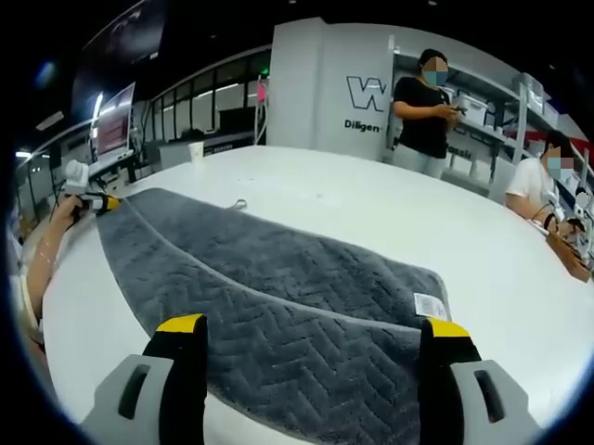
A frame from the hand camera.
The white label at x=429, y=306 is at a depth of 0.168 m.
In camera coordinates, pixel x=412, y=344 has a depth of 0.135 m.
Between pixel x=265, y=137 and the white label at x=429, y=306, the distance is 2.932 m.
In the depth comparison of pixel x=235, y=109 and pixel x=367, y=351, the closer one is pixel x=367, y=351.
Depth-wise, of pixel x=209, y=354 and pixel x=265, y=137, the nearer is pixel x=209, y=354.
